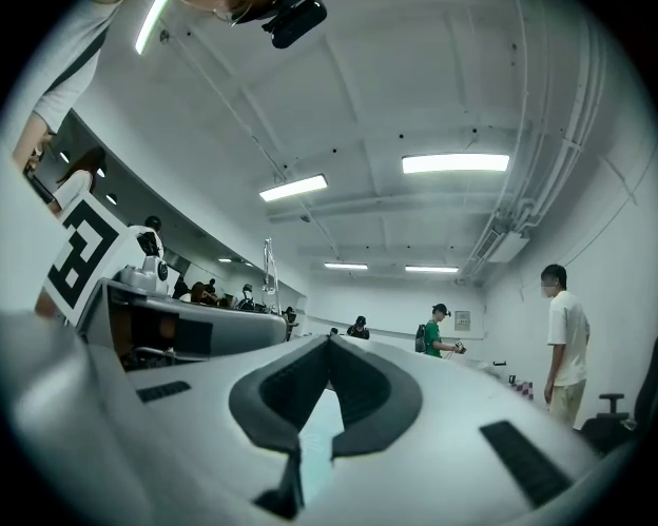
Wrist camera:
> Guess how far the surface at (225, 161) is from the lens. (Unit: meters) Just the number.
2.718
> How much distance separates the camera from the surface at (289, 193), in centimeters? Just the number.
227.8
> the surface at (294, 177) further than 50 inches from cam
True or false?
True
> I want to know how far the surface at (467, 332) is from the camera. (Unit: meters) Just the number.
3.216
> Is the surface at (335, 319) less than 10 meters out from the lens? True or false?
True
